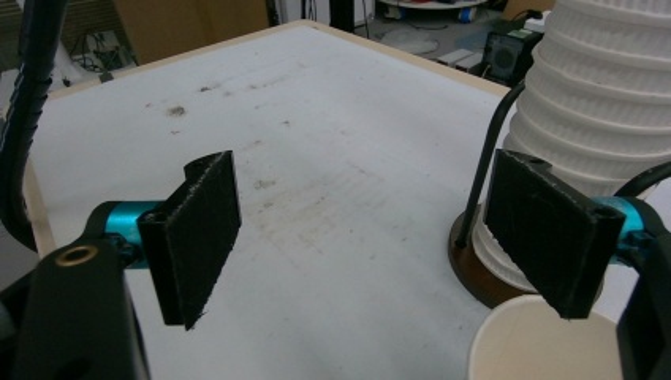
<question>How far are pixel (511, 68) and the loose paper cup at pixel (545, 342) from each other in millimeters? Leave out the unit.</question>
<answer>1611</answer>
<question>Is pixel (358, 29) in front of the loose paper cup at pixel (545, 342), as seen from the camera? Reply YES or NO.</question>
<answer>NO</answer>
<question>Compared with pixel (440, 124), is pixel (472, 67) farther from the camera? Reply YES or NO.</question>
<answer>YES</answer>
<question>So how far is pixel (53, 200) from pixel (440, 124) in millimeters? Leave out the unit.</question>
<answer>427</answer>
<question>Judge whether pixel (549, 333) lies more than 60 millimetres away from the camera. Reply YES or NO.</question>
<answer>YES</answer>
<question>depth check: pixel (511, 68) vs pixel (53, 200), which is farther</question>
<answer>pixel (511, 68)</answer>
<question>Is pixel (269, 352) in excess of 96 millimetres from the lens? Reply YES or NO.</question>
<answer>YES</answer>
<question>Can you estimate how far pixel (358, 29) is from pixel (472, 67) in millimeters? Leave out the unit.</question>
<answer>1172</answer>
